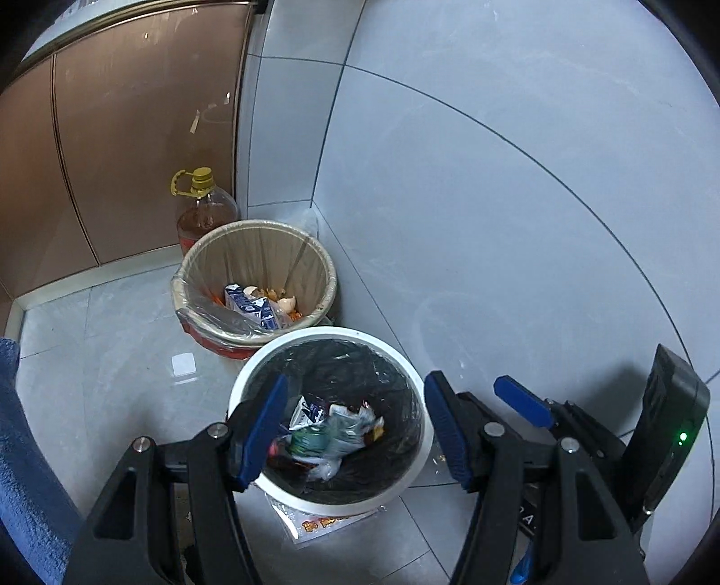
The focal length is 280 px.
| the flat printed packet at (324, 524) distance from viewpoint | 40.7 centimetres. |
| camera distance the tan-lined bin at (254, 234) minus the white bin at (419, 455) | 23.9 centimetres. |
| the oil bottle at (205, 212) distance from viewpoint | 51.8 centimetres. |
